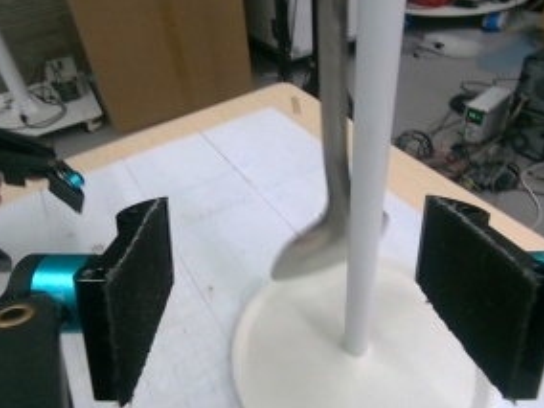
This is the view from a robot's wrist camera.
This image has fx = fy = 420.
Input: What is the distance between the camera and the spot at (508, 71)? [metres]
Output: about 2.15 metres
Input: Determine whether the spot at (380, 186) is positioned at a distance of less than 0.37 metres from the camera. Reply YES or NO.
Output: YES
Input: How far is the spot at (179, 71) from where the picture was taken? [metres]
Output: about 1.95 metres
